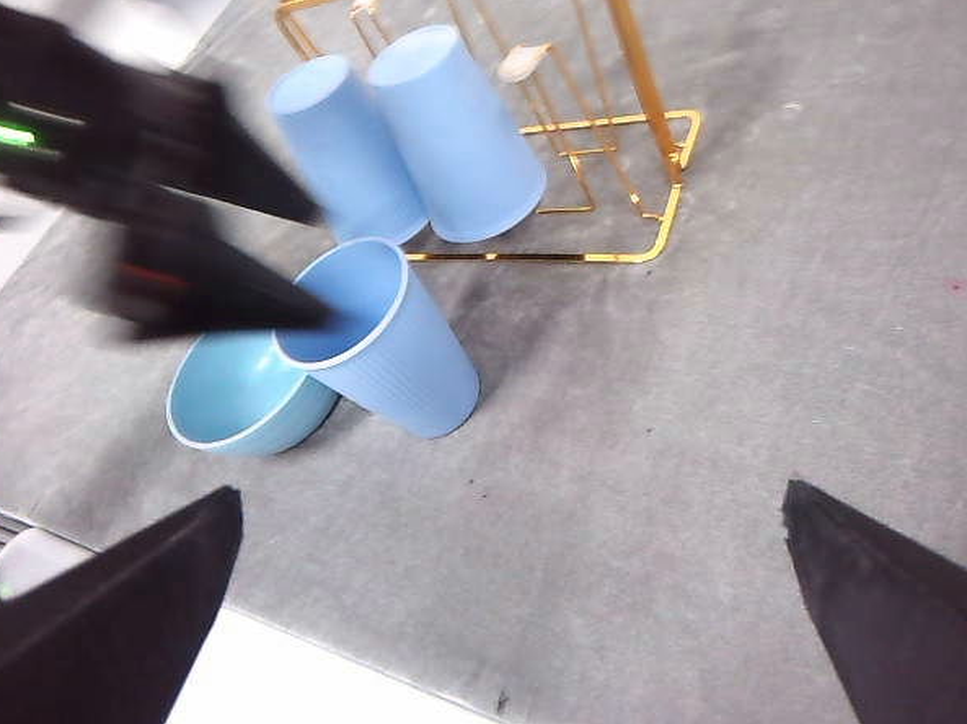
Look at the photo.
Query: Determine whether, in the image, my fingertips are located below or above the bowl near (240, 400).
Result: below
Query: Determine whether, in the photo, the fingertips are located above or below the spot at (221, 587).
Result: above
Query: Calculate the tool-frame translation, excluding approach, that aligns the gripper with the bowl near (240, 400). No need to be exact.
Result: 19 cm left, then 16 cm down
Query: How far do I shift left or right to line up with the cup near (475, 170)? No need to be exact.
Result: 2 cm left
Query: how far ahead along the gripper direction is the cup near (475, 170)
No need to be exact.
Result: 33 cm
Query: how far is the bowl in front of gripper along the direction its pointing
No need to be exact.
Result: 36 cm
